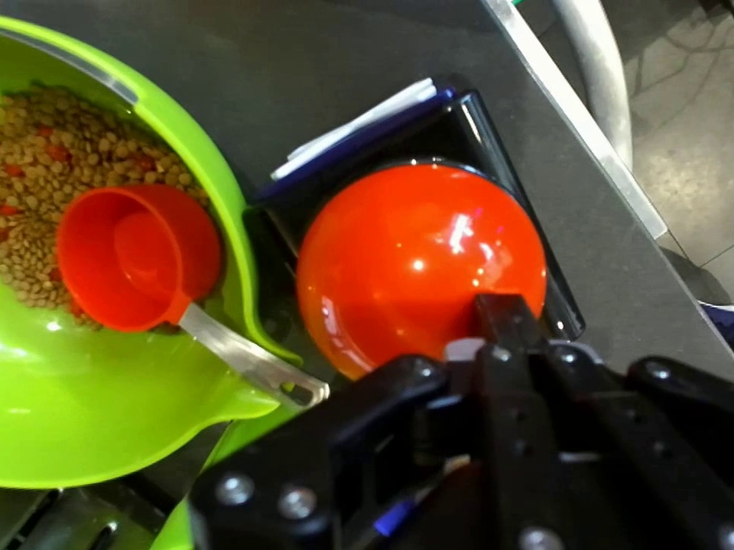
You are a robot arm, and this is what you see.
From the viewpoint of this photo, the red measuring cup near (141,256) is 286 mm away.
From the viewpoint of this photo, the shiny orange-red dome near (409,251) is 168 mm away.
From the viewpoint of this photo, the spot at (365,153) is 210 mm away.
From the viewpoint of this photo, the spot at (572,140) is 260 mm away.
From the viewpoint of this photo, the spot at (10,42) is 212 mm away.
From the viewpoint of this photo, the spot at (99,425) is 277 mm away.
